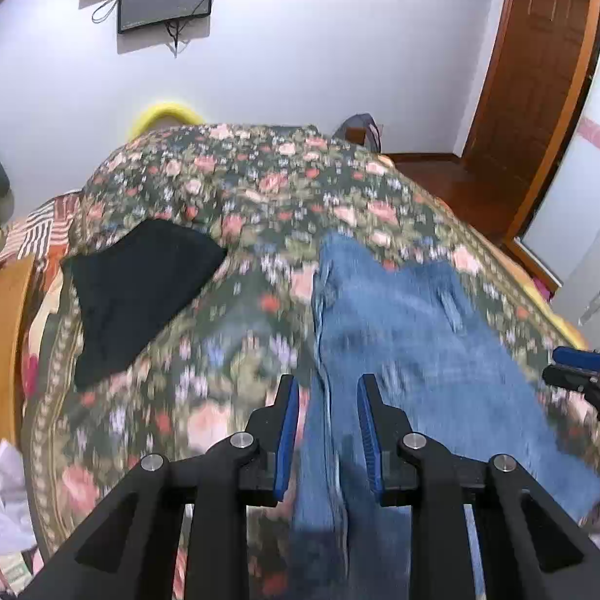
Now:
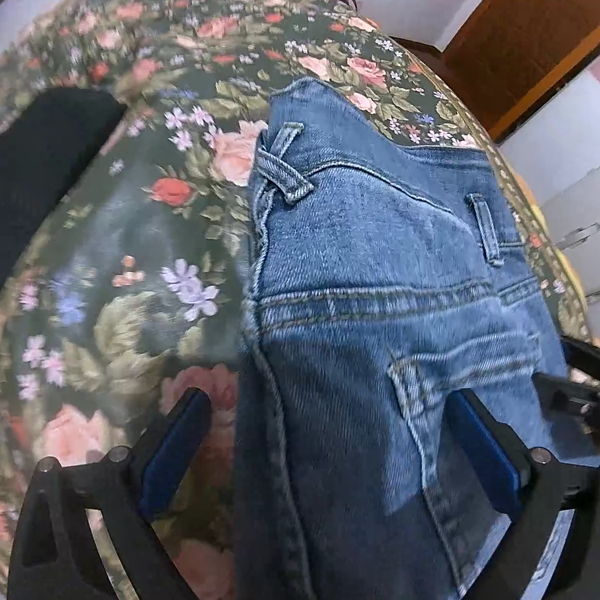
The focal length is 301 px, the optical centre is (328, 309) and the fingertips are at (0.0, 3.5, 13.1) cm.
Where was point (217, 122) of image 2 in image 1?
[290, 265]
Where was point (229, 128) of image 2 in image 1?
[297, 268]
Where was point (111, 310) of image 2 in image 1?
[240, 358]
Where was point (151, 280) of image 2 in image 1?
[263, 345]
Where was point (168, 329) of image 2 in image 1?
[272, 368]
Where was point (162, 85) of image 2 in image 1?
[252, 240]
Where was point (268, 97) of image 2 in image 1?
[317, 246]
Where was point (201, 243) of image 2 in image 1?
[288, 329]
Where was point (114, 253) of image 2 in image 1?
[241, 332]
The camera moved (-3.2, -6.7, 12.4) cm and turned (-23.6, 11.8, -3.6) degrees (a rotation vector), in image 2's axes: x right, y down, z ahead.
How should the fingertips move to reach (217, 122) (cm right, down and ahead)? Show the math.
In image 1: (290, 265)
Lens distortion: too large to triangulate
Depth by eye ≈ 15.2 cm
Right of the camera ≈ -6.9 cm
Down from the camera ≈ -11.7 cm
From the fingertips = (right, down, depth) − fingertips = (-6.9, -11.7, 15.2) − (0.0, 3.5, 13.1) = (-6.9, -15.2, 2.1) cm
Would closing now pinch that exact spot? no
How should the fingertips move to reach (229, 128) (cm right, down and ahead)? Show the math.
In image 1: (297, 268)
Lens distortion: too large to triangulate
Depth by eye ≈ 15.5 cm
Right of the camera ≈ -6.2 cm
Down from the camera ≈ -11.2 cm
From the fingertips = (right, down, depth) − fingertips = (-6.2, -11.2, 15.5) − (0.0, 3.5, 13.1) = (-6.2, -14.7, 2.4) cm
Would closing now pinch that exact spot? no
